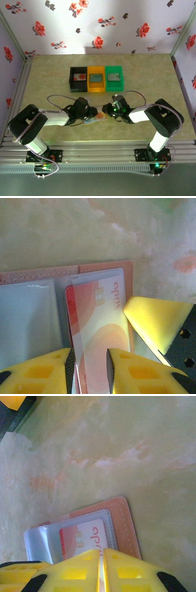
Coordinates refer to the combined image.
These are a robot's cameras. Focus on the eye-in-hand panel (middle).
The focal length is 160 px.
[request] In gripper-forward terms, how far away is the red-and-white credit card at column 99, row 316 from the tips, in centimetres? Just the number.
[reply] 2.3
